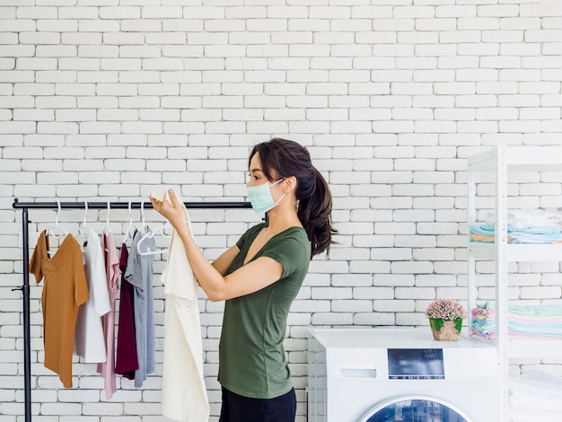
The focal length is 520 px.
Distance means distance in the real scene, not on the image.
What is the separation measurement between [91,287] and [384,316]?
1398 millimetres

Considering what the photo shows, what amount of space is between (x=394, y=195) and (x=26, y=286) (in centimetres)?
177

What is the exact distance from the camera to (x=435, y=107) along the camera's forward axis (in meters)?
2.60

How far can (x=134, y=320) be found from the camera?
7.48 ft

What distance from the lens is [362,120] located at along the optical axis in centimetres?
260

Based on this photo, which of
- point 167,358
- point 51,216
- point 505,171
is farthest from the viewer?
point 51,216

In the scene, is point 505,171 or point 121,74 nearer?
point 505,171

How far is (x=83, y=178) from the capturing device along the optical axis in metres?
2.60

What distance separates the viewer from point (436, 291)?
2602 millimetres

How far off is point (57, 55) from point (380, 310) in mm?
2051

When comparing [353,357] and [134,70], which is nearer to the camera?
[353,357]

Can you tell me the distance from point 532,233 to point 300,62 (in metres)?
1.34

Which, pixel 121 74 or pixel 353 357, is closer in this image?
pixel 353 357

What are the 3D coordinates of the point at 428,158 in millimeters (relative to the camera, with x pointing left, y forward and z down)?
(-737, 2602, -262)

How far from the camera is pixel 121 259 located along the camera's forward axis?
2293mm

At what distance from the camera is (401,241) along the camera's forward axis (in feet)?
8.55

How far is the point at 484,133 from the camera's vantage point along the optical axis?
2602 mm

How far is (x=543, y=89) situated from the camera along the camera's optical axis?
2.59 meters

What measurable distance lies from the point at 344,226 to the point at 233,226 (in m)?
0.55

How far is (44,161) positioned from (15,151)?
155 mm

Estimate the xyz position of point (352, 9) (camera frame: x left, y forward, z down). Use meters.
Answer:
(-0.35, 2.59, -1.00)

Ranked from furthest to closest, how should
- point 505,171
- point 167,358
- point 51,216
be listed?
point 51,216, point 505,171, point 167,358

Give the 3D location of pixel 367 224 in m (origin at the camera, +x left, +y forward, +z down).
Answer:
(-0.43, 2.60, 0.06)
